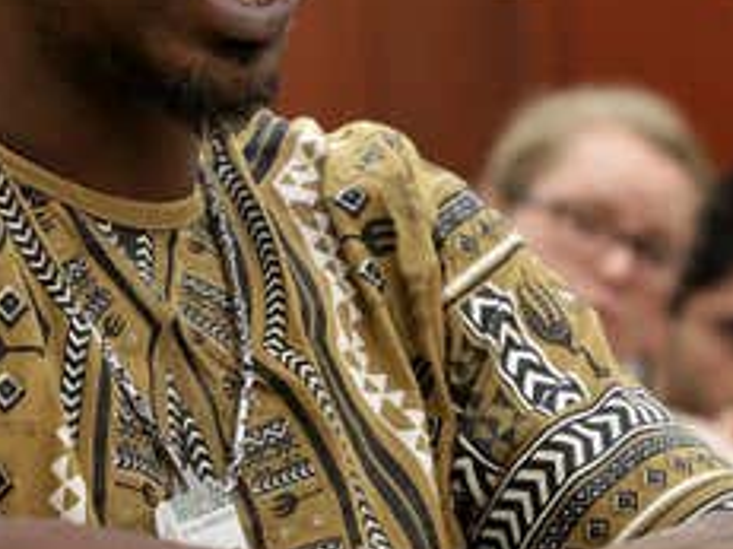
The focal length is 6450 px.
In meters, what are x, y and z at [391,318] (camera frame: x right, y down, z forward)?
(0.02, 0.03, 4.45)

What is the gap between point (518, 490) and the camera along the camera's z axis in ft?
14.5

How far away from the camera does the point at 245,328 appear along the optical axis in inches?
166

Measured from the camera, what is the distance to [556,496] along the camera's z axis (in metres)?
4.40

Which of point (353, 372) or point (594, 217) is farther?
point (594, 217)

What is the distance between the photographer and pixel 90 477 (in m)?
3.90

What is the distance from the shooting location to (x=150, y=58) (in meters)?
4.05

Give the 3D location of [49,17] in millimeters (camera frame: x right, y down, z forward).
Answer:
(-201, -163, 4087)

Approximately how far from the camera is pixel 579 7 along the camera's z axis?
1435 cm

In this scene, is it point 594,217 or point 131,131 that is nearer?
point 131,131

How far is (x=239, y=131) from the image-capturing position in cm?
451

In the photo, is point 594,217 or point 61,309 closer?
point 61,309

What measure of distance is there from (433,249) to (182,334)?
1.45 feet

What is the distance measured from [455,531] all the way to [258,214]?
0.84ft

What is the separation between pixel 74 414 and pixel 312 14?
11.3 m

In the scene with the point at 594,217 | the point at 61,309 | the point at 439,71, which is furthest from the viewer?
the point at 439,71

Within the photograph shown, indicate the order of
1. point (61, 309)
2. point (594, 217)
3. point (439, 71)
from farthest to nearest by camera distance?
point (439, 71)
point (594, 217)
point (61, 309)

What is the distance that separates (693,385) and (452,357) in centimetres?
543

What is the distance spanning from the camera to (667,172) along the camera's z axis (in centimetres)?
982

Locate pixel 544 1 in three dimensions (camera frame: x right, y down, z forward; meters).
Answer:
(0.39, -0.60, 14.30)

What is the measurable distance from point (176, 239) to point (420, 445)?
0.77 ft

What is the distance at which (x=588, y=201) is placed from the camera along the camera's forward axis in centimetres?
971

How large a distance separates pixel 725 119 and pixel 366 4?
868 mm
